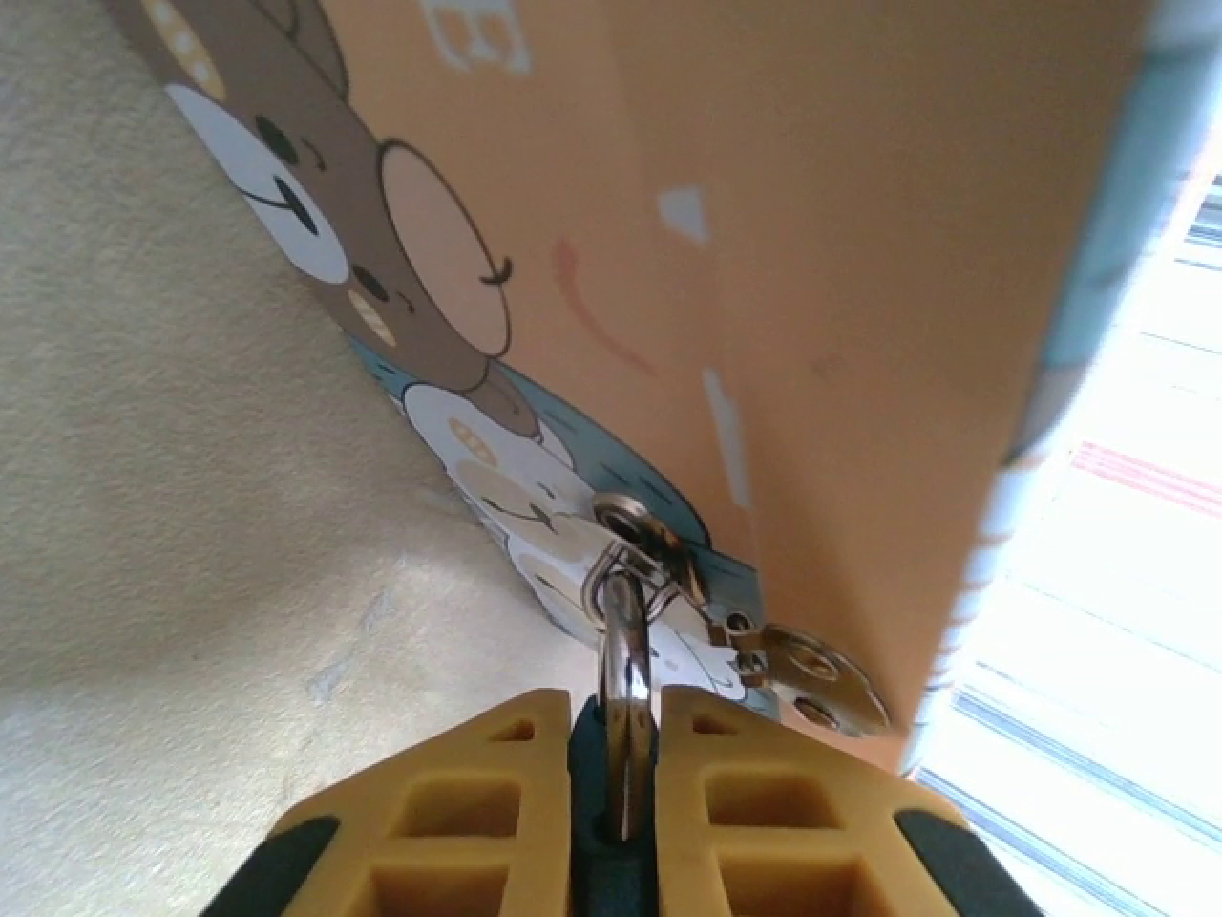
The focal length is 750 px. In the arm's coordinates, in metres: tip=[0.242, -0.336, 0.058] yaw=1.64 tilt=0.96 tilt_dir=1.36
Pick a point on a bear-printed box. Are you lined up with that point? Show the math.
Bear-printed box: at (766, 276)
Spot straight below the gripper: (395, 580)
Error right in the picture ≈ -0.001 m
Error up in the picture ≈ 0.065 m
Picture right, in the arm's axes = (cos(yaw), sin(yaw)) = (cos(1.64), sin(1.64)) = (-0.069, 0.998)
Picture up, in the arm's axes = (-sin(yaw), cos(yaw)) = (-0.998, -0.069)
Move = error right * picture right + error up * picture up = -0.001 * (-0.069, 0.998) + 0.065 * (-0.998, -0.069) = (-0.065, -0.005) m
New position = tip + move = (0.242, -0.336) + (-0.065, -0.005) = (0.177, -0.341) m
Length of the move = sqrt((-0.065)^2 + (-0.005)^2) = 0.065 m
Lined up (within 0.02 m)? 0.065 >= 0.02, so no
